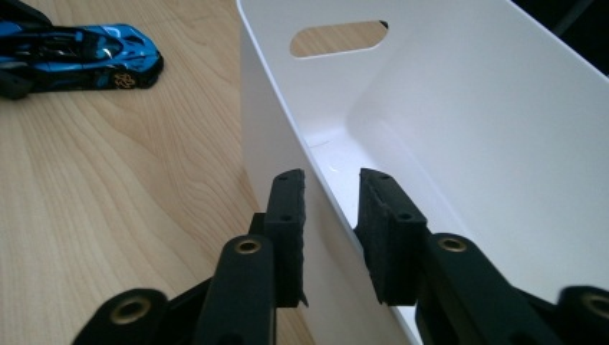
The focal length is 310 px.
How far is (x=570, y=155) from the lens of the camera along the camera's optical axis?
19.9 cm

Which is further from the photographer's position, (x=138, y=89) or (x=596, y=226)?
(x=138, y=89)

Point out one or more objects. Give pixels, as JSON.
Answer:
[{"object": "thin white side wall", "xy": [287, 130]}]

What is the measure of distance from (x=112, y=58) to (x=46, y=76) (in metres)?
0.054

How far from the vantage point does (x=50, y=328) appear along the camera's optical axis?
194mm

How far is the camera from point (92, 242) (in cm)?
22.2

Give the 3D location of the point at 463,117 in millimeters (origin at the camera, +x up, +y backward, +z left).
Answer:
(45, -254, -130)

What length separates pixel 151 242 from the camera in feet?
0.757

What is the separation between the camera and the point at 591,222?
0.194 m

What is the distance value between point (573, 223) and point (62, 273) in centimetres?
34.1

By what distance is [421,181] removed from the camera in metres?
0.286

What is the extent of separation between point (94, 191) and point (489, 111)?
310 millimetres

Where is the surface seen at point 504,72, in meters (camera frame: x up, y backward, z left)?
(0.071, -0.220, -0.143)

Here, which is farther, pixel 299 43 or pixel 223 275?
pixel 299 43

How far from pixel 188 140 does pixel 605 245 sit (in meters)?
0.311

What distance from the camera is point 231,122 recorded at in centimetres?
30.2

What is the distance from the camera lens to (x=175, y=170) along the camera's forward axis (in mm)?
264

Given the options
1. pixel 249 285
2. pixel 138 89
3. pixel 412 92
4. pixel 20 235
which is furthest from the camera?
pixel 138 89
